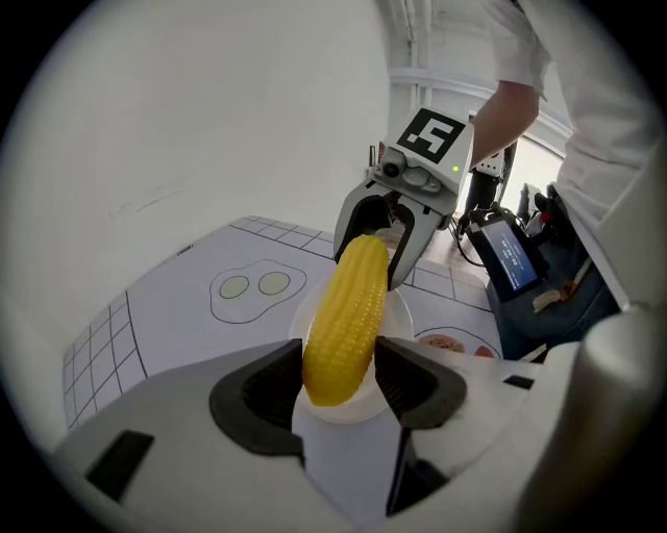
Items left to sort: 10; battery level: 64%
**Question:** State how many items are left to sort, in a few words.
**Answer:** 10 items left

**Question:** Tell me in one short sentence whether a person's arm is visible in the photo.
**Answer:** Yes, a person's arm is visible.

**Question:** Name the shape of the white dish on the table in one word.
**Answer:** Round

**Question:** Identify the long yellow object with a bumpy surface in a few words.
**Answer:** An ear of corn

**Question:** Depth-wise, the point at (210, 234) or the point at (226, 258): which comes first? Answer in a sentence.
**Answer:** Of the point at (210, 234) and the point at (226, 258), the shallower in depth is the point at (226, 258).

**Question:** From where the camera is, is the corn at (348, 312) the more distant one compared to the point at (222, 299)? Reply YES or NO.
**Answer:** NO

